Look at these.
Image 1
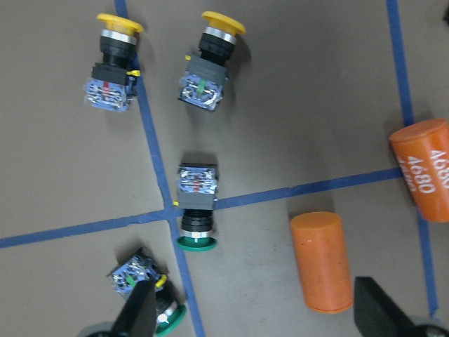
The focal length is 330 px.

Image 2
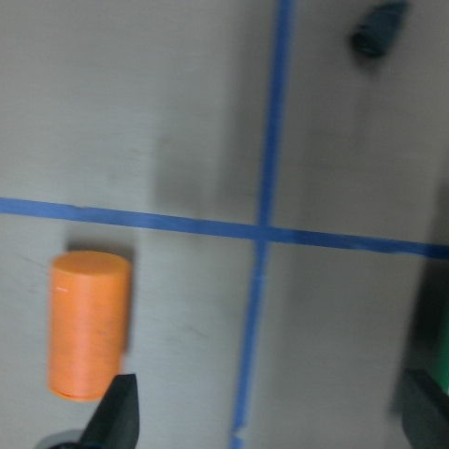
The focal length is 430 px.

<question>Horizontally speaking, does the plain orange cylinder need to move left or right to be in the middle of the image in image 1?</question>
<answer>Left</answer>
